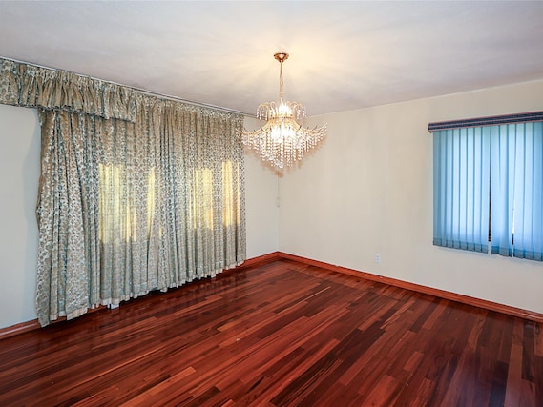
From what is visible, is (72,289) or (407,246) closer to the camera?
(72,289)

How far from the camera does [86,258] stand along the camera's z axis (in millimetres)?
3148

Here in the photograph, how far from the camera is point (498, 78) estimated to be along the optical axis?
9.84 feet

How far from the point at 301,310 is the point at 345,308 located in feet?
1.69

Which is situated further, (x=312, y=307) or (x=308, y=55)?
(x=312, y=307)

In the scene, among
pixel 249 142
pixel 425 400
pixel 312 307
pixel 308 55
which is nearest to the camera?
pixel 425 400

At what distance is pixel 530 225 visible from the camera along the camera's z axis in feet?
10.1

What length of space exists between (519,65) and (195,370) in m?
3.78

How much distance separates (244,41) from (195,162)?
7.06ft

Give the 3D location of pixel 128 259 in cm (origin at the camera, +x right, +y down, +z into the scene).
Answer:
(-165, 65, 349)

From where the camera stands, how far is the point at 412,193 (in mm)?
3925

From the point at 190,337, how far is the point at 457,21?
10.6ft

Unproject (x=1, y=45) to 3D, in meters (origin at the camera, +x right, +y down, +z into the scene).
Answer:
(-2.09, -1.23, 2.35)

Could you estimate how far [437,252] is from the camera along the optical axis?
376 centimetres

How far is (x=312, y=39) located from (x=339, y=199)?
283 centimetres

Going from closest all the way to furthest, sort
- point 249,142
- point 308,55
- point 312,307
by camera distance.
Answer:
point 308,55, point 249,142, point 312,307

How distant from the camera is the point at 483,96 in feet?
10.9

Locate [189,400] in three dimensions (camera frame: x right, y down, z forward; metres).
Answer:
(-0.55, 1.33, 2.02)

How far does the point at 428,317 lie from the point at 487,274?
91cm

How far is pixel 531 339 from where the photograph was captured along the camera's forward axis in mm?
2744

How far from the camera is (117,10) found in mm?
1821

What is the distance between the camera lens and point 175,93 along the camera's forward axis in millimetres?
3631

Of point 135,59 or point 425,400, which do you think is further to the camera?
point 135,59
